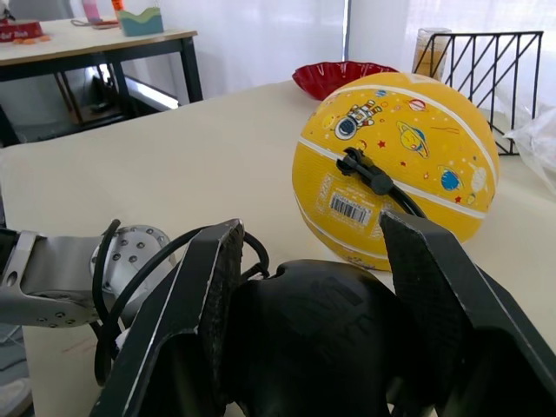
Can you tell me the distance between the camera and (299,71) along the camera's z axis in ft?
2.739

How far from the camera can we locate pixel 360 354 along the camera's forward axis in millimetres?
64

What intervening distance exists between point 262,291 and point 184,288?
20 millimetres

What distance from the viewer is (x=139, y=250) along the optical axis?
24.1 cm

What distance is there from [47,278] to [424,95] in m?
0.284

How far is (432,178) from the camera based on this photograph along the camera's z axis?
22.1 centimetres

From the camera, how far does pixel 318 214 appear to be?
263mm

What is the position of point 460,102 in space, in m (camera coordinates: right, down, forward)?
(0.133, -0.076, 0.244)

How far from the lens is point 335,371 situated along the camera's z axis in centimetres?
6.2

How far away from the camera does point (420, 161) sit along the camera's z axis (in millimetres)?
221

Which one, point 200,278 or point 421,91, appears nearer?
point 200,278

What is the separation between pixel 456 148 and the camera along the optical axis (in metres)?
0.222

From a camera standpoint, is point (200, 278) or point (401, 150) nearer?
point (200, 278)

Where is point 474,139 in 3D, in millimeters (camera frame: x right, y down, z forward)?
(133, -46, 228)

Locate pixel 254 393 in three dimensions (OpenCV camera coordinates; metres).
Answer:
(-0.004, 0.035, 0.064)

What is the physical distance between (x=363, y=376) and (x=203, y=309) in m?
0.031

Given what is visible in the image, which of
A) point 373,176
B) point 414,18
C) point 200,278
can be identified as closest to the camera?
point 200,278

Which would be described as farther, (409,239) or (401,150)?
(401,150)

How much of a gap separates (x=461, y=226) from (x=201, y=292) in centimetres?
22.4

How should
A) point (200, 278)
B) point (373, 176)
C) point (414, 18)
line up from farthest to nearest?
point (414, 18) → point (373, 176) → point (200, 278)

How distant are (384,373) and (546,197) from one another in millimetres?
460

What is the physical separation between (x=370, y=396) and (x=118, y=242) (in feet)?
0.742

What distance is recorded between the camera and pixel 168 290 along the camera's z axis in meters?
0.064
